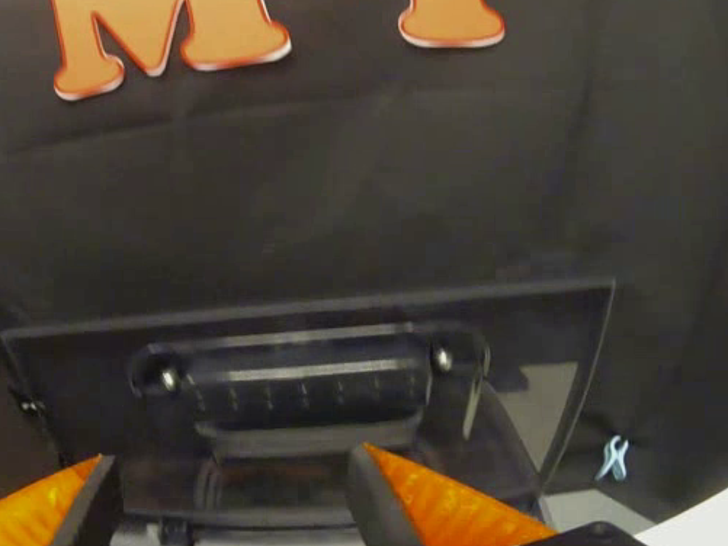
Ranking the surface at (x=132, y=266) and the surface at (x=391, y=22) by depth, the farther comes out as the surface at (x=132, y=266).
The estimated depth of the surface at (x=288, y=58) from the camera is 0.58 meters.
The distance between the camera and the surface at (x=2, y=95) comes out to 0.55 meters.
Out of the surface at (x=491, y=208) and the surface at (x=379, y=28), the one further from the camera is the surface at (x=491, y=208).
